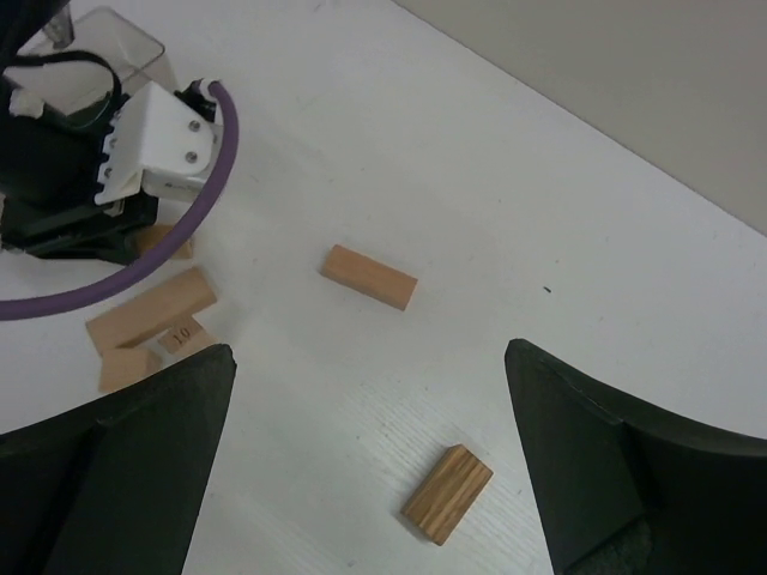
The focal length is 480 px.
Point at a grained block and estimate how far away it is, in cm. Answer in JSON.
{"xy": [446, 494], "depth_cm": 31.0}
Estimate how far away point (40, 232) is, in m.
0.28
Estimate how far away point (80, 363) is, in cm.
34.6
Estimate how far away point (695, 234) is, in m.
0.45
